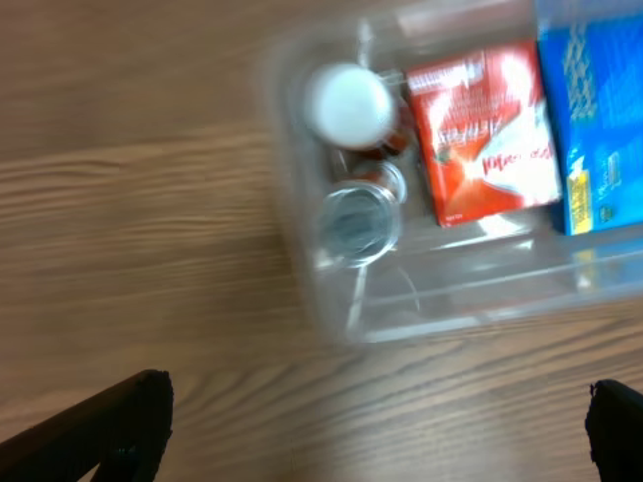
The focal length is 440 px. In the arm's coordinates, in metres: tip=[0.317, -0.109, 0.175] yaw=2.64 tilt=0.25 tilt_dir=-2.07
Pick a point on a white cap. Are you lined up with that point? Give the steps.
White cap: pixel (351, 109)
Spot straight below the gripper: (377, 234)
Offset right in the picture ≈ -0.009 m
Offset up in the picture ≈ 0.068 m
Picture right, in the arm's axes = (cos(yaw), sin(yaw)) = (cos(2.64), sin(2.64)) = (-0.877, 0.481)
Picture up, in the arm's axes = (-sin(yaw), cos(yaw)) = (-0.481, -0.877)
Move = offset right · picture right + offset up · picture up = -0.009 · (-0.877, 0.481) + 0.068 · (-0.481, -0.877) = (-0.025, -0.064) m
New position = tip + move = (0.317, -0.109) + (-0.025, -0.064) = (0.292, -0.173) m
Distance to move = √((-0.025)² + (-0.064)²) = 0.069 m
Lined up (within 0.02 m)? 0.069 ≥ 0.02, so no
